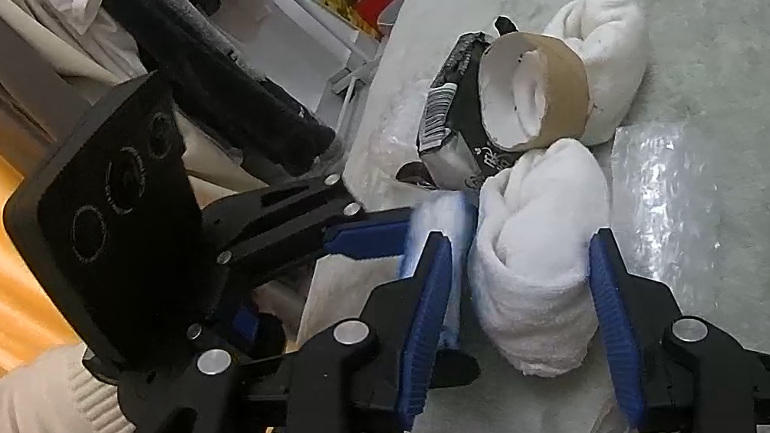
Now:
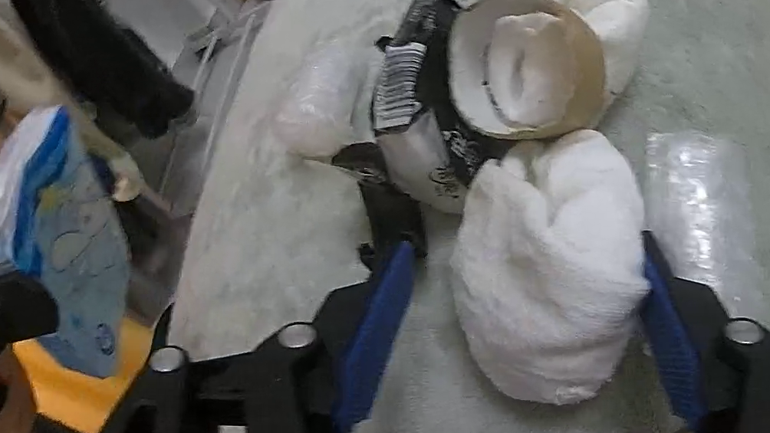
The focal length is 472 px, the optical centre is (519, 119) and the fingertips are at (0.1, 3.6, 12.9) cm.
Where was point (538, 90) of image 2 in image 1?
[542, 111]
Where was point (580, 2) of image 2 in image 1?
[583, 29]
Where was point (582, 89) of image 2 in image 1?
[554, 108]
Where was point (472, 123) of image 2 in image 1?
[495, 141]
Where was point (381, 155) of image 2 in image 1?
[427, 170]
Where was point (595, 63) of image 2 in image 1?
[575, 84]
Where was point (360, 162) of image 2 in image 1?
[416, 178]
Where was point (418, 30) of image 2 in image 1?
[454, 72]
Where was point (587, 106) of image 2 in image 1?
[564, 120]
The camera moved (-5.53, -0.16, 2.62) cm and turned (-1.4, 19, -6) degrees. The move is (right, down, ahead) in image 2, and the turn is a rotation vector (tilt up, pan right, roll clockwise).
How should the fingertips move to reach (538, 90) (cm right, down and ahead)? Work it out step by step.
Same point in image 1: (542, 111)
Lens distortion: small
With the camera's turn undone = (542, 111) rotated by (1.4, -19, 6) degrees = (383, 93)
Parallax in x = 383 − 538 = -155 px
Pixels from centre = 383 − 519 = -136 px
Depth = (focal length × move right − pixels from centre × move ahead) ÷ parallax = (472 × (-5.53) − (-136) × 2.62) ÷ (-155) = (-2610.16 − (-356.32)) ÷ (-155) = -2253.84 ÷ (-155) = 14.5 cm
Right of the camera = (x − centre x) × depth ÷ focal length = (538 − 519) × 14.5 ÷ 472 = 0.6 cm
Down from the camera = (y − centre y) × depth ÷ focal length = (90 − 119) × 14.5 ÷ 472 = -0.9 cm
From the fingertips = (right, down, depth) − fingertips = (0.6, -0.9, 14.5) − (0.1, 3.6, 12.9) = (0.5, -4.5, 1.6) cm
Between the fingers? no
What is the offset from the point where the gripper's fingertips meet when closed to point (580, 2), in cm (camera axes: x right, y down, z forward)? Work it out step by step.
Same point in image 1: (583, 29)
Lens distortion: small
With the camera's turn undone = (583, 29) rotated by (1.4, -19, 6) degrees = (435, 15)
Parallax in x = 435 − 580 = -145 px
Pixels from centre = 435 − 519 = -84 px
Depth = (focal length × move right − pixels from centre × move ahead) ÷ parallax = (472 × (-5.53) − (-84) × 2.62) ÷ (-145) = (-2610.16 − (-220.08)) ÷ (-145) = -2390.08 ÷ (-145) = 16.5 cm
Right of the camera = (x − centre x) × depth ÷ focal length = (580 − 519) × 16.5 ÷ 472 = 2.1 cm
Down from the camera = (y − centre y) × depth ÷ focal length = (2 − 119) × 16.5 ÷ 472 = -4.1 cm
From the fingertips = (right, down, depth) − fingertips = (2.1, -4.1, 16.5) − (0.1, 3.6, 12.9) = (2.0, -7.7, 3.6) cm
Between the fingers? no
